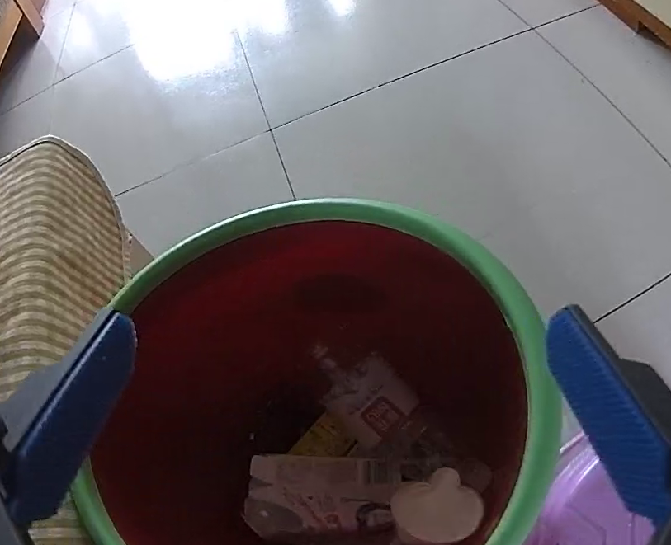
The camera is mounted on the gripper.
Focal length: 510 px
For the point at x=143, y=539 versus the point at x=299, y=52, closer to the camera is the point at x=143, y=539.
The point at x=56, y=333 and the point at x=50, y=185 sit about 126 mm from each other.
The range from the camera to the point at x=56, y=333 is 276 mm.
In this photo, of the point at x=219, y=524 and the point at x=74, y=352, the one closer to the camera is the point at x=74, y=352.
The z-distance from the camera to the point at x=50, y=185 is 336 mm.
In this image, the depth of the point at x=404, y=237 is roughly 273 mm.
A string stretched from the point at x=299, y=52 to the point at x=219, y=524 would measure 1005 mm.
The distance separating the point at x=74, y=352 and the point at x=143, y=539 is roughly 189 mm.
